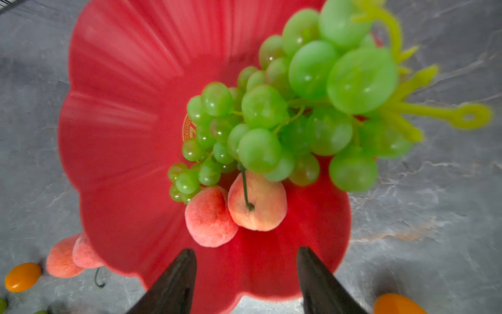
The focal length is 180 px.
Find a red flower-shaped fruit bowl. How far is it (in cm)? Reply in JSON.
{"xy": [149, 50], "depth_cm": 16.8}
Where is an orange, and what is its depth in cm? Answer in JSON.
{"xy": [391, 303], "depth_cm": 11.6}
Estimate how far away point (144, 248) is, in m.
0.152
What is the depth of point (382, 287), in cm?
13.2
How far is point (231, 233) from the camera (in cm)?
12.9
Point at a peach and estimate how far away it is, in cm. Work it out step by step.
Location: (263, 218)
Edges: (228, 193), (286, 212)
Span in pixels = sqrt((286 - 228)**2 + (212 - 193)**2) = 61 px
Real span ~ 4.0 cm
Depth = focal length * real span / span in pixels = 180 * 4.0 / 61 = 11.8 cm
